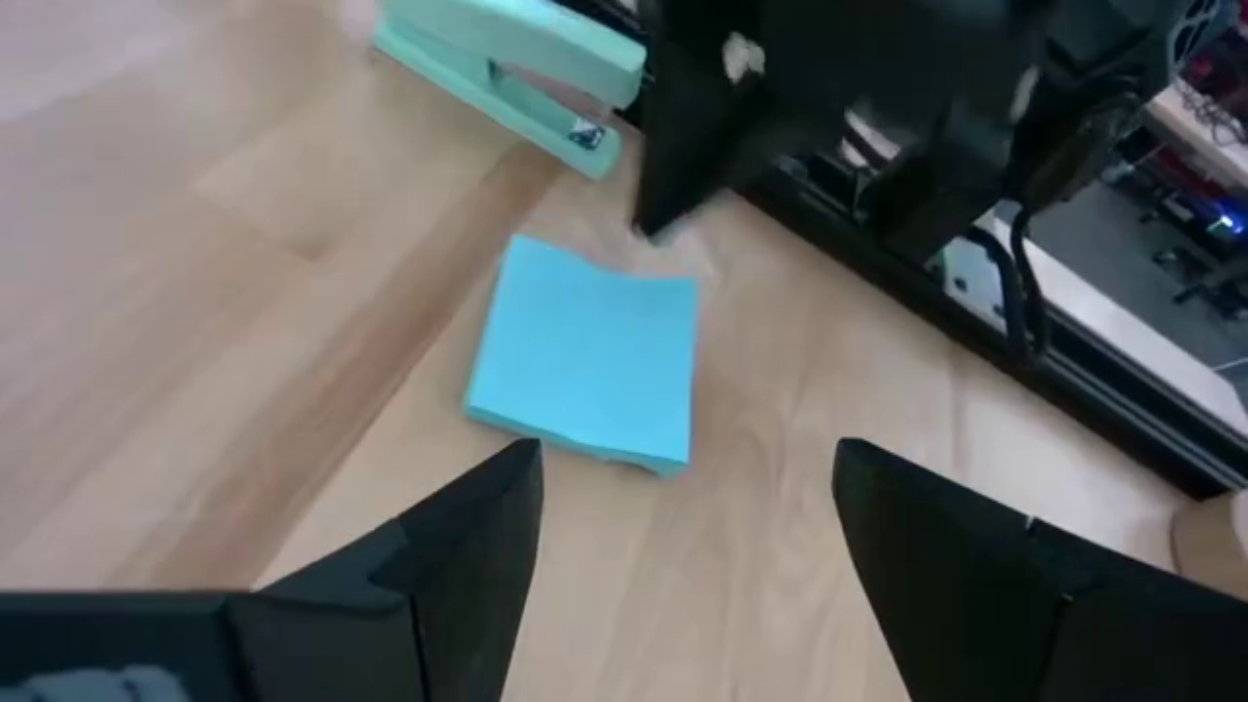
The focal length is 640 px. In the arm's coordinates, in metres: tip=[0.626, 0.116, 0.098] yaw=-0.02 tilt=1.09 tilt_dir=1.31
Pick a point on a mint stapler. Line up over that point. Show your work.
Mint stapler: pixel (511, 71)
Going straight down, the gripper lands at: (520, 614)
Error right in the image ≈ -0.039 m
Error up in the image ≈ 0.218 m
Image right, in the arm's axes = (cos(yaw), sin(yaw)) = (cos(-0.02), sin(-0.02)) = (1.000, -0.020)
Image up, in the arm's axes = (-sin(yaw), cos(yaw)) = (0.020, 1.000)
Move = error right × image right + error up × image up = -0.039 × (1.000, -0.020) + 0.218 × (0.020, 1.000) = (-0.035, 0.219) m
Goal = tip + move = (0.626, 0.116) + (-0.035, 0.219) = (0.591, 0.335) m
Distance to move = √((-0.035)² + 0.219²) = 0.222 m
Lined up already (within 0.02 m)? 0.222 ≥ 0.02, so no
